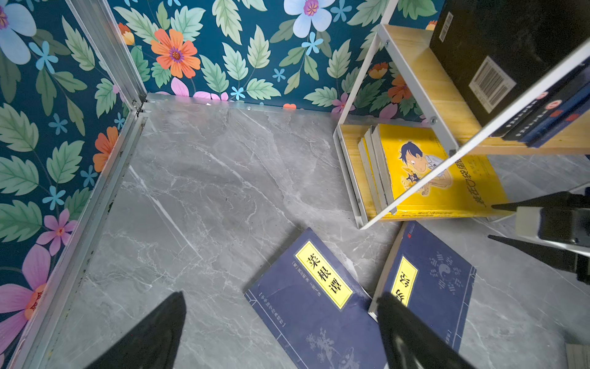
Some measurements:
Hauling the navy book at (308, 299) over to the black book at (498, 42), which side of the navy book at (308, 299) is the leading side, right or left?
right
If the navy book at (308, 299) and the yellow book at (464, 191) swapped places, would the navy book at (308, 299) end up farther left in the picture?
no
Turn this picture through a full turn: is the yellow book at (464, 191) then on the right or left of it?
right
To tow the black book at (498, 42) further from the centre of the photo, which side of it should the rope be tied to, right or left?
right
